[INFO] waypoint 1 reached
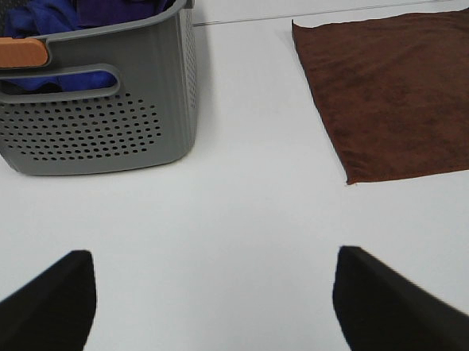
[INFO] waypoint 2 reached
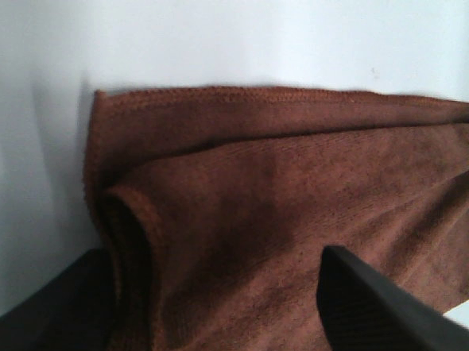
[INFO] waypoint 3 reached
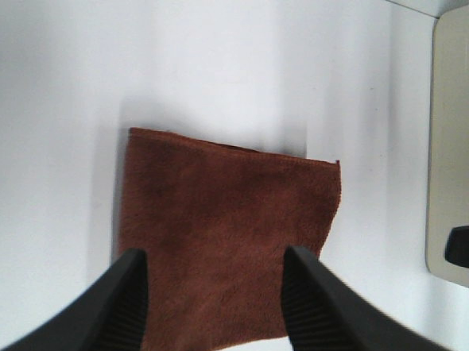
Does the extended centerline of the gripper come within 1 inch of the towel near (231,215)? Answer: no
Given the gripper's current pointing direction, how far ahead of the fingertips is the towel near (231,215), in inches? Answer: ~5.7 inches
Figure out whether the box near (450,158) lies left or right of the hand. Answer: right
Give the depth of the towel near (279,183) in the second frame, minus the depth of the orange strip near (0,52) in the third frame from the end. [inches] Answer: -6.8 inches
